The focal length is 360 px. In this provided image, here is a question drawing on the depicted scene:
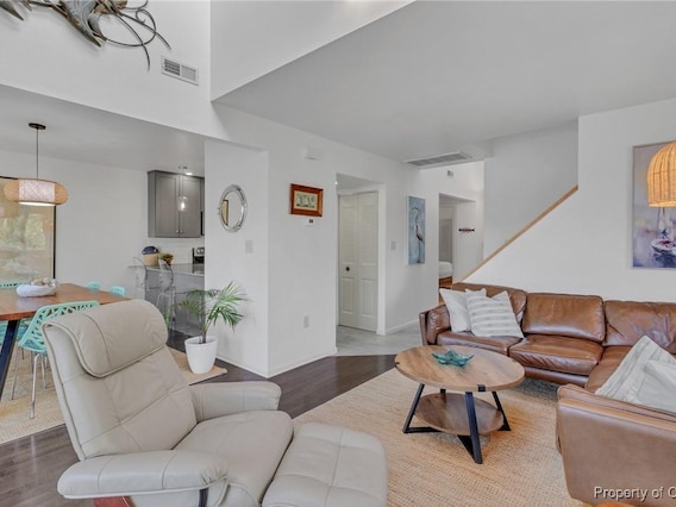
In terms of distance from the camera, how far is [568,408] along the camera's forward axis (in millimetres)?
1379

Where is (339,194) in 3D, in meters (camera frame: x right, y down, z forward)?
(0.03, -0.96, 5.81)

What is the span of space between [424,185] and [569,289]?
2.96 meters

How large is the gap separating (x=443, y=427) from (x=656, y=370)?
125 centimetres

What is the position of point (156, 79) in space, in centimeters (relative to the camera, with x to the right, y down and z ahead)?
(-141, -135, 278)

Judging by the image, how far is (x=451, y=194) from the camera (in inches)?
269

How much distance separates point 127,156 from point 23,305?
8.69 feet

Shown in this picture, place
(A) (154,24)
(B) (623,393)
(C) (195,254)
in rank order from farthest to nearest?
1. (C) (195,254)
2. (A) (154,24)
3. (B) (623,393)

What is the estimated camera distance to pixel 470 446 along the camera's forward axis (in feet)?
7.44

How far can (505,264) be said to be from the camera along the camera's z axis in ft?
13.5

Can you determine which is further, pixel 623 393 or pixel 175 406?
pixel 175 406

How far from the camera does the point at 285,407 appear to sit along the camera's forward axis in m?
2.90

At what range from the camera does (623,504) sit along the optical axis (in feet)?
3.84

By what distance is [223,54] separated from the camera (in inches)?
117

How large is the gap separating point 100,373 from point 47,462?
1.39m

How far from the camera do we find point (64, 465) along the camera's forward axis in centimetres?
216

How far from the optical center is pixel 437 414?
2426mm

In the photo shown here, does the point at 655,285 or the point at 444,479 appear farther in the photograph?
the point at 655,285

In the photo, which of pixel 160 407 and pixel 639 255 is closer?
pixel 160 407

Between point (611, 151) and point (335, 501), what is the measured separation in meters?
3.96

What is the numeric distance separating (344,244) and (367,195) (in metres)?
0.91

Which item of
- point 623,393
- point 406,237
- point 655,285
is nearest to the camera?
point 623,393

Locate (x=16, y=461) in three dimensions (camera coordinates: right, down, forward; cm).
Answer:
(-196, 127, 219)
